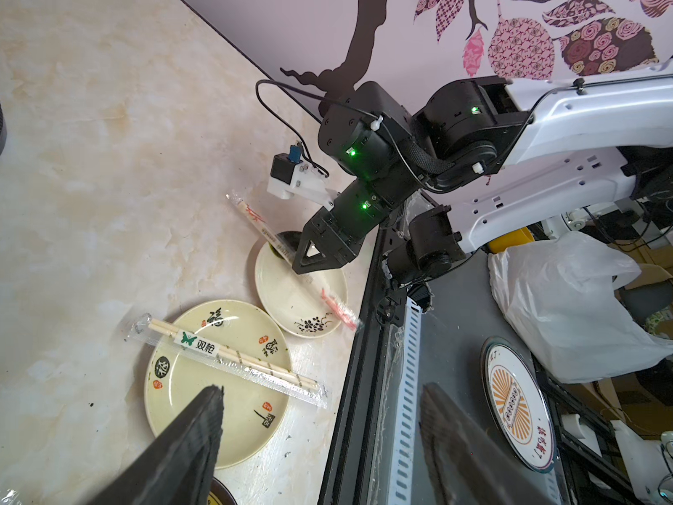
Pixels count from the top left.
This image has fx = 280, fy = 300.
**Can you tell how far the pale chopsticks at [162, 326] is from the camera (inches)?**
10.6 inches

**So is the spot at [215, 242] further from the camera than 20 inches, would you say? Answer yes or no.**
no

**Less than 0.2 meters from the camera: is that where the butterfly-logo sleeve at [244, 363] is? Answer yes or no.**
no

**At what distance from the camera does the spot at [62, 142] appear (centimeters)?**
30.0 centimeters

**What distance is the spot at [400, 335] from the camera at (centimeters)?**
49.2 centimeters

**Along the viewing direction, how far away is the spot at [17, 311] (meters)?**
0.228 meters

